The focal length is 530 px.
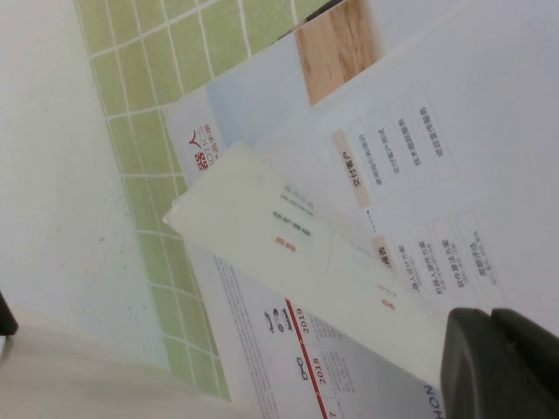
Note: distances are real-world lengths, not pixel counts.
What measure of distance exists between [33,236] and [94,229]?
49 millimetres

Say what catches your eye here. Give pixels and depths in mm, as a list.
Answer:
- red timeline [306,352]: 297 mm

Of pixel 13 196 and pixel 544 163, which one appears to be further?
pixel 13 196

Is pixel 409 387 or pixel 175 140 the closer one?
pixel 409 387

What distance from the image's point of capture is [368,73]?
0.21 meters

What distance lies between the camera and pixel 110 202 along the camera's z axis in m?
0.46

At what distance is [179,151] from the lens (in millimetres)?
361

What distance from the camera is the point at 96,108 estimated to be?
449mm

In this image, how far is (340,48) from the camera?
8.66 inches

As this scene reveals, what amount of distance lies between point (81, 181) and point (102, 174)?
0.061ft

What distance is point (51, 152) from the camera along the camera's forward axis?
42.8 centimetres

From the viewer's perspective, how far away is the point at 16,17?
40.9 centimetres

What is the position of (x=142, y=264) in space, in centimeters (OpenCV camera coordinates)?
(-12.1, 4.4, 47.7)

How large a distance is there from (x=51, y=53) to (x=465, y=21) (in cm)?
35.6

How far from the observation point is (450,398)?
0.11 meters

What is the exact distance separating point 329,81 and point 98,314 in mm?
321

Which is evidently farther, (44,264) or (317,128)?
(44,264)

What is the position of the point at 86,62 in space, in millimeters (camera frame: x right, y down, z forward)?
(-158, -128, 444)
